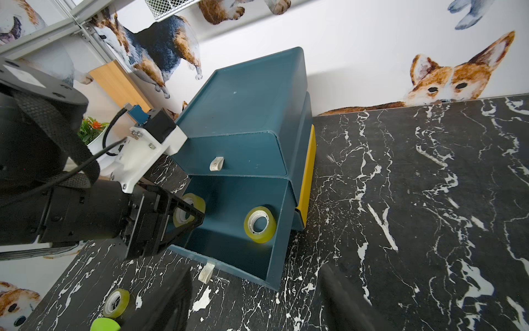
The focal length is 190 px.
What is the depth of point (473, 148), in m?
0.33
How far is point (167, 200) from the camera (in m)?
0.22
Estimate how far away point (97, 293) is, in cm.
42.5
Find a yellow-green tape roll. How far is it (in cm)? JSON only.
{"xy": [259, 211], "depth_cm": 29.2}
